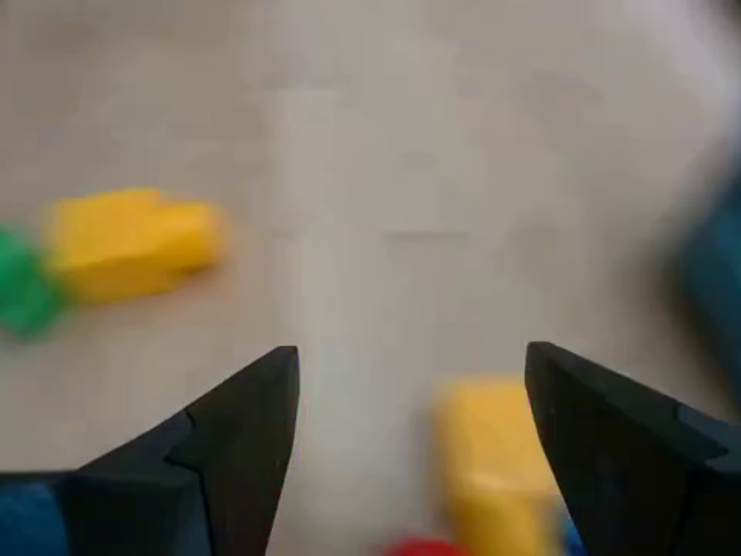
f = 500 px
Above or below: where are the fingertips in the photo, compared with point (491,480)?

above

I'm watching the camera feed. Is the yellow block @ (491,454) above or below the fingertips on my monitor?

below

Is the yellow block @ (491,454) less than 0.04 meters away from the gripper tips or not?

nope

